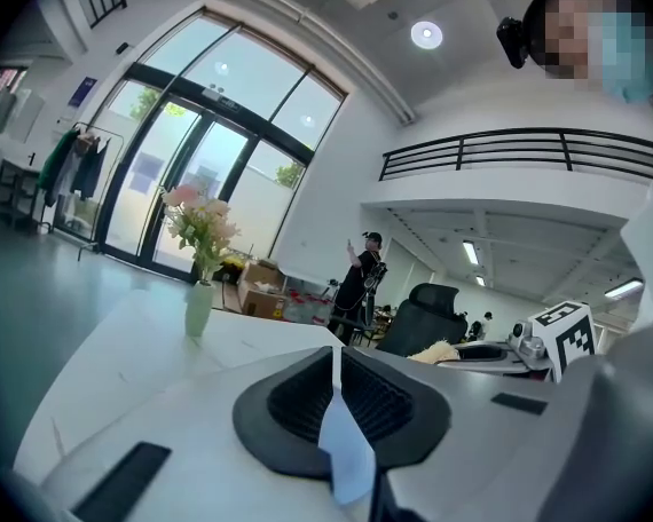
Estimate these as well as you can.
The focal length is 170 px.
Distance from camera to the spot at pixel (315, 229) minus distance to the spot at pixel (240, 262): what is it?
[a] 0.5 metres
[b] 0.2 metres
a
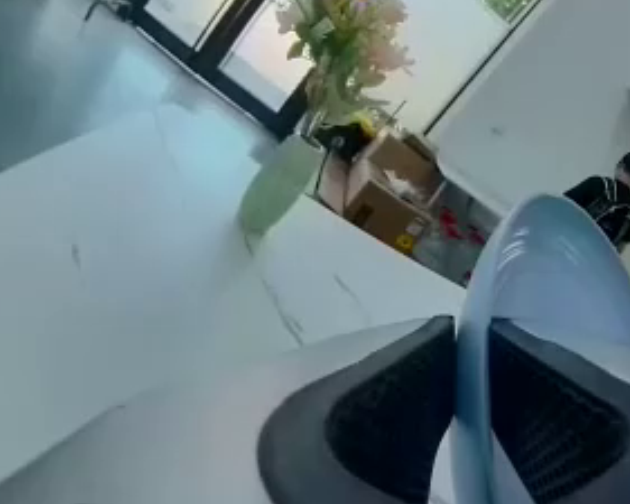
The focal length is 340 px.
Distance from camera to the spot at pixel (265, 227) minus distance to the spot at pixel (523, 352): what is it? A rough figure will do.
0.3 metres
